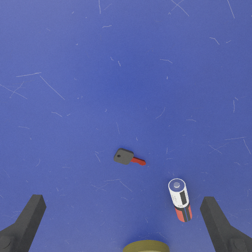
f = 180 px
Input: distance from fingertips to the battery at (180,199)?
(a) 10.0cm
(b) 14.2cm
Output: b
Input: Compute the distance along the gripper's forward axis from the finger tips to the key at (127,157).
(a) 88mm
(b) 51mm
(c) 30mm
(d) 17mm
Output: a
